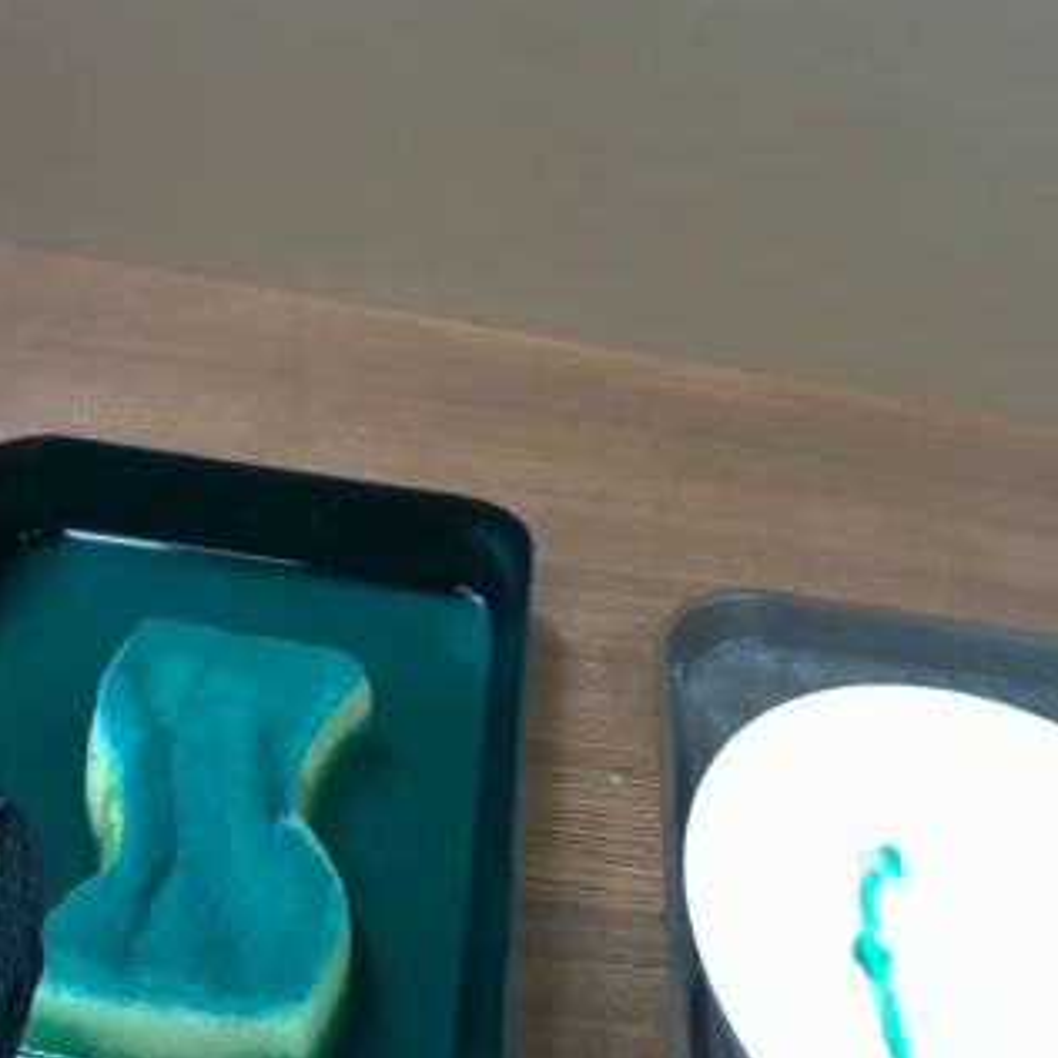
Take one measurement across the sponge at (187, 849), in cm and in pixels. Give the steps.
True span ≈ 5.8 cm
Opposite edges: (97, 835), (335, 874)
Span in pixels = √((335 − 97)² + (874 − 835)²) = 241 px
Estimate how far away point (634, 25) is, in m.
0.542
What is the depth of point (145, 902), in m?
0.240
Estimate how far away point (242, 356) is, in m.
0.542
